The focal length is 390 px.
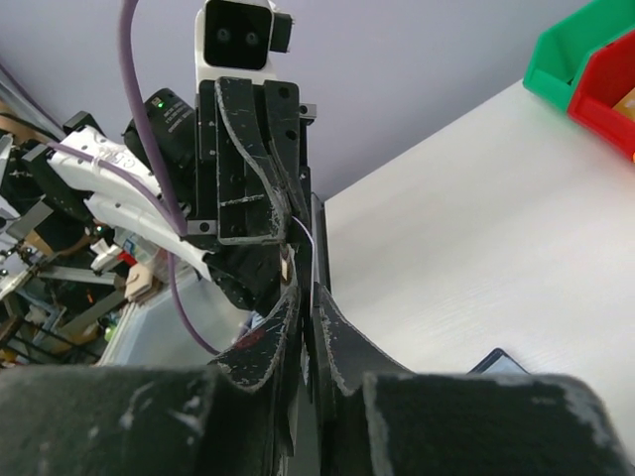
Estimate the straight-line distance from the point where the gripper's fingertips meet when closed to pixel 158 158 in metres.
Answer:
0.206

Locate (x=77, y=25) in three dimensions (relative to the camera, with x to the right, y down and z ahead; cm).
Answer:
(-37.5, -33.9, 60.2)

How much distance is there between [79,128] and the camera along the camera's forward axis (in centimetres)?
45.8

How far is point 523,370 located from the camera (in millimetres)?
315

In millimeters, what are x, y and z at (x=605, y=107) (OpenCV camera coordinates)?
(293, -136, 391)

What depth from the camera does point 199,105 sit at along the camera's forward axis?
0.761 ft

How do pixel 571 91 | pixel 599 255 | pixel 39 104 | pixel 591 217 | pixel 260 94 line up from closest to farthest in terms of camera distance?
pixel 260 94
pixel 599 255
pixel 591 217
pixel 571 91
pixel 39 104

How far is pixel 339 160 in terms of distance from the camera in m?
0.752

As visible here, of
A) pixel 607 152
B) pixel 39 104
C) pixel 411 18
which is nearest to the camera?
pixel 607 152

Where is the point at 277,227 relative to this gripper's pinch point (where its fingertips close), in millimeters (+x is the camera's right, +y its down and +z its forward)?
(-14, -26, 27)

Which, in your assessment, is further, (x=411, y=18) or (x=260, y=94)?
(x=411, y=18)

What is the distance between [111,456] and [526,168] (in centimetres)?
52.9

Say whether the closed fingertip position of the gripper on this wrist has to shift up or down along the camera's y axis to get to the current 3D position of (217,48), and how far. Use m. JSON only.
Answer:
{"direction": "up", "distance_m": 0.142}

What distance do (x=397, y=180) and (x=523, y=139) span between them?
191mm

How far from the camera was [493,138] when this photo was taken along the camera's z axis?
1.807 ft

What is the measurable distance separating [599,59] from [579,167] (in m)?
0.112

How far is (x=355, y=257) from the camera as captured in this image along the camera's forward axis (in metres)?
0.563

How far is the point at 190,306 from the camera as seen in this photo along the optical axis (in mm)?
782

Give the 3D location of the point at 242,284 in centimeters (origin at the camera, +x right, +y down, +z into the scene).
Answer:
(-8.4, 4.8, 43.8)

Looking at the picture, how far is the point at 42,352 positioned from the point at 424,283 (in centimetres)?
389.2

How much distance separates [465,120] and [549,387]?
0.667m

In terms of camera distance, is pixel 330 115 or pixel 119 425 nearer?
pixel 119 425

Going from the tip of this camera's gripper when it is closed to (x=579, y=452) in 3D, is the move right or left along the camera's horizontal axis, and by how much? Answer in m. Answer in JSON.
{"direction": "right", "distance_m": 0.024}

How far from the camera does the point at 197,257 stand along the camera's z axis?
0.458 m

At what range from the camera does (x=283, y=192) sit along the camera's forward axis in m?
0.182

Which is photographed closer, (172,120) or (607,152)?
(172,120)

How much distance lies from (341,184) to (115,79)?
1.450 feet
